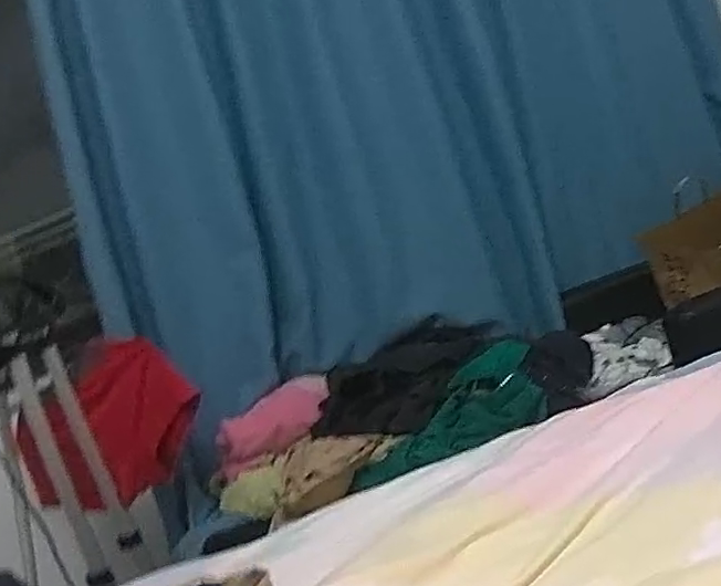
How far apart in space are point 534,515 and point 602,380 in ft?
2.824

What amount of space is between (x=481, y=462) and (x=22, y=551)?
1.514 meters

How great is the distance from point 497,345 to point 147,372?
2.099ft

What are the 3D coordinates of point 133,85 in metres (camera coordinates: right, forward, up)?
(-0.516, 1.761, 0.467)

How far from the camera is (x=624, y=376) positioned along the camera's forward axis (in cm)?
143.1

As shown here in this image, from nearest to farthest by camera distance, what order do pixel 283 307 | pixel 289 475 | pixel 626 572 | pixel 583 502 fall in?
pixel 626 572 < pixel 583 502 < pixel 289 475 < pixel 283 307

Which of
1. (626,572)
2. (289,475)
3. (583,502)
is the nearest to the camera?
(626,572)

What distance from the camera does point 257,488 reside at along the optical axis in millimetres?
1509

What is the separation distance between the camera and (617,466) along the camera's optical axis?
0.652 m

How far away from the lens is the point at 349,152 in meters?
1.829

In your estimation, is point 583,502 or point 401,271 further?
point 401,271

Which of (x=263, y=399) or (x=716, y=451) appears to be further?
(x=263, y=399)

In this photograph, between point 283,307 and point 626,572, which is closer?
point 626,572

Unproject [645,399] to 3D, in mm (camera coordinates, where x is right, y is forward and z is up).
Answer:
(272, 751, -100)

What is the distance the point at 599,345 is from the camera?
1606 mm

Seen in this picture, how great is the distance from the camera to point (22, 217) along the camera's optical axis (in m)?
1.997

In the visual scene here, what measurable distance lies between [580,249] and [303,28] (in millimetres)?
829

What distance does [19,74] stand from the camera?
78.48 inches

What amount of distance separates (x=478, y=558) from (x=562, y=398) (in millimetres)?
810

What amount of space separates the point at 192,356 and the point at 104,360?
0.307 meters

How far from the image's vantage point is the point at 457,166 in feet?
6.146

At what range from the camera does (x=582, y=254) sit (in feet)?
6.255

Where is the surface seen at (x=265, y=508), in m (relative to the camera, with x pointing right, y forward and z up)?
(-0.180, 1.467, -0.387)
